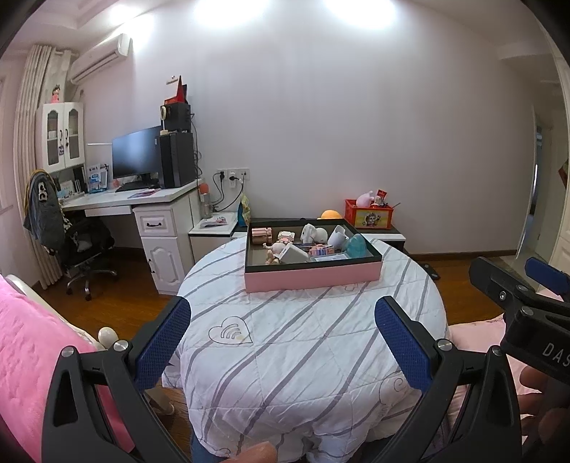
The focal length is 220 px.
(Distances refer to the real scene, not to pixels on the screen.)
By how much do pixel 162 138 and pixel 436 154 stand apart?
2.099 metres

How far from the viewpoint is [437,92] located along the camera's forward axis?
50.72 inches

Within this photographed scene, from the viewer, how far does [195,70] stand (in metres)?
1.295

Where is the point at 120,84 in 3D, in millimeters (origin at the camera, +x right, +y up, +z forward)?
(-1501, 1360, 1278)

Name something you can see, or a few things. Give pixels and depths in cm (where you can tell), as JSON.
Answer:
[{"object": "small doll", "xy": [274, 253], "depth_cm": 50.6}, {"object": "white cup", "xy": [337, 236], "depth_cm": 54.3}, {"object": "office chair", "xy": [80, 245]}, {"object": "rose-gold tin", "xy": [261, 235], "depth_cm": 58.4}, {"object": "white striped quilt", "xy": [304, 339], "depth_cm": 30.7}, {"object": "pink bed cover", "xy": [30, 350]}]

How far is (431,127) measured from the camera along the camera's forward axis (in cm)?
141.5

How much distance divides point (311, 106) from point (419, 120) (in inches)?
35.57

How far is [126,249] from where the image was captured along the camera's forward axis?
1892 millimetres

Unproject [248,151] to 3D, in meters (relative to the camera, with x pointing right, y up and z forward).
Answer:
(-0.267, 0.591, 1.552)

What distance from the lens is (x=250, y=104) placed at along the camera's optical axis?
4.654 feet

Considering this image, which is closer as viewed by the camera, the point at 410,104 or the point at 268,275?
the point at 268,275

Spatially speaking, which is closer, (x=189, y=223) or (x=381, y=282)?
(x=381, y=282)

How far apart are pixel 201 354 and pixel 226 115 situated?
62.88 inches

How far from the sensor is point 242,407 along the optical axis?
0.217 metres

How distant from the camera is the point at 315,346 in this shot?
11.49 inches

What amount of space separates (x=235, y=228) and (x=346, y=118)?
1.138 m

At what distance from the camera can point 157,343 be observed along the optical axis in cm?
7.1

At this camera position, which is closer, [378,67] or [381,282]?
[381,282]
